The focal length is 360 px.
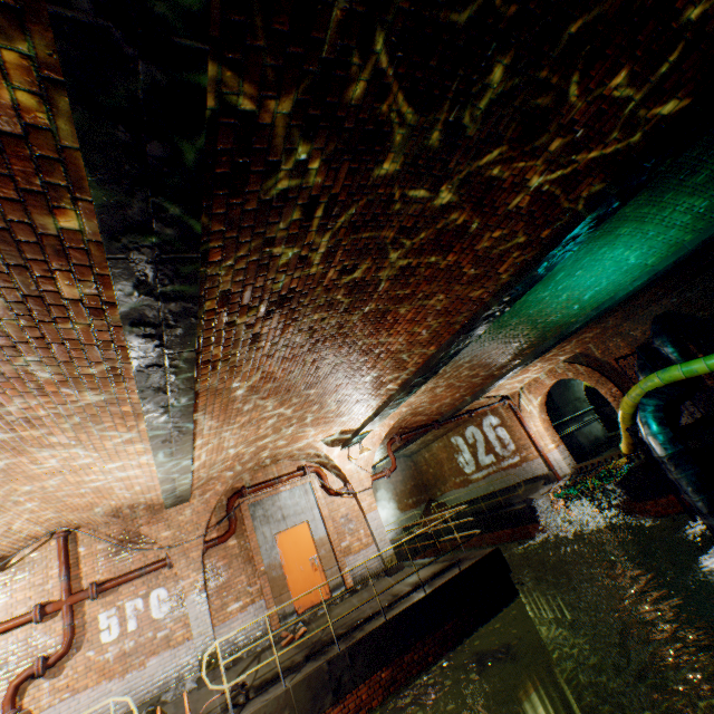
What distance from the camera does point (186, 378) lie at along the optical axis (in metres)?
3.93

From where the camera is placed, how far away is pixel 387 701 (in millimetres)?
7590

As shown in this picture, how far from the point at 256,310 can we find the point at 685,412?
14.5m

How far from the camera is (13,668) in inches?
291

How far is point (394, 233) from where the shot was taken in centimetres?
397

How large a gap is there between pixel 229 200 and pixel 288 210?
55 centimetres

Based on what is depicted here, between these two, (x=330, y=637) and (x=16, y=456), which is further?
(x=330, y=637)

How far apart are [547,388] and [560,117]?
49.4ft

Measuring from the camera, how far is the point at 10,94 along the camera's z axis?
1611 millimetres

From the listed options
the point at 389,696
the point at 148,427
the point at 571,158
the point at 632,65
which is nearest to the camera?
the point at 632,65

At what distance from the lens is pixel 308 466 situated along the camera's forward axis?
11742 mm

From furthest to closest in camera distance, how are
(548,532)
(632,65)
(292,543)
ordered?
(548,532), (292,543), (632,65)

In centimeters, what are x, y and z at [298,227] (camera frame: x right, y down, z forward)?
(-52, -115, 315)

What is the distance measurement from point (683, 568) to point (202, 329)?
1476cm

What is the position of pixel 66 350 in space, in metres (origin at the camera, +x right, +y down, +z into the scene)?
(-2.61, -0.06, 3.21)

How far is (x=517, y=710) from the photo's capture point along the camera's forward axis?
841cm

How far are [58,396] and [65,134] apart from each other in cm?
309

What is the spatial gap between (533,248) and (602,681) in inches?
566

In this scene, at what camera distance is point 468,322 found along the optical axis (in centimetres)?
624

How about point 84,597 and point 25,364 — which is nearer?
point 25,364

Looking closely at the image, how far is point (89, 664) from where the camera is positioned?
780cm

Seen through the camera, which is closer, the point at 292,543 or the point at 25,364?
the point at 25,364

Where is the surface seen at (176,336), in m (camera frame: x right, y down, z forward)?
(-1.63, -0.19, 3.24)
